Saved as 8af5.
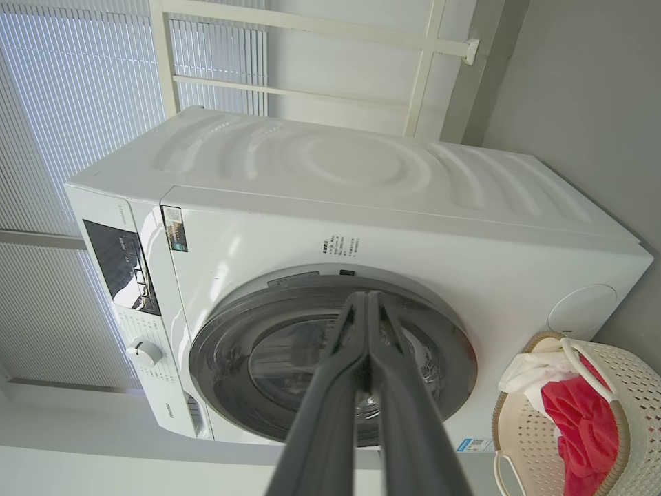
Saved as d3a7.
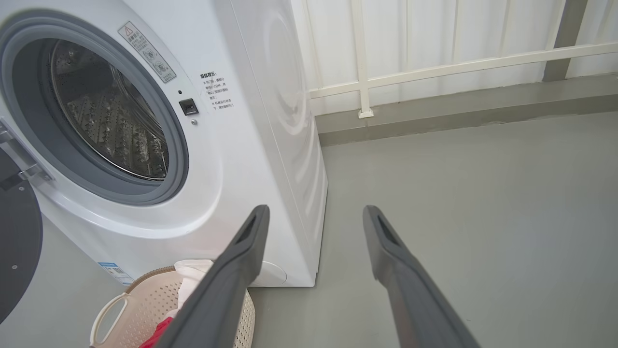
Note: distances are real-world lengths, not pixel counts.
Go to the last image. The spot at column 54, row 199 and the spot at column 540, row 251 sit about 3.4 feet from each other.
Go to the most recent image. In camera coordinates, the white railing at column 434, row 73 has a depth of 3.4 feet.
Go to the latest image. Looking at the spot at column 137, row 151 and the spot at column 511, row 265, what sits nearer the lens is the spot at column 511, row 265.
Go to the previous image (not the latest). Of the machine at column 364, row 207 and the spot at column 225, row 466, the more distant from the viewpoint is the spot at column 225, row 466.
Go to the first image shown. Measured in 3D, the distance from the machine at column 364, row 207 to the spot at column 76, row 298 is 6.0 feet.
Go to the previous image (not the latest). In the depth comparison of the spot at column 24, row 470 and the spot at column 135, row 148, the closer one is the spot at column 135, row 148.
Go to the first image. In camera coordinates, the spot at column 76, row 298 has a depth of 5.7 feet.
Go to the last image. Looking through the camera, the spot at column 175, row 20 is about 0.9 feet away.
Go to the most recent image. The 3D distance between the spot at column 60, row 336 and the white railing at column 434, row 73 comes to 5.2 feet.
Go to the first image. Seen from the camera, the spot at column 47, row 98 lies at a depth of 4.1 feet.
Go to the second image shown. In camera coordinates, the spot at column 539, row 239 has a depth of 1.7 feet.
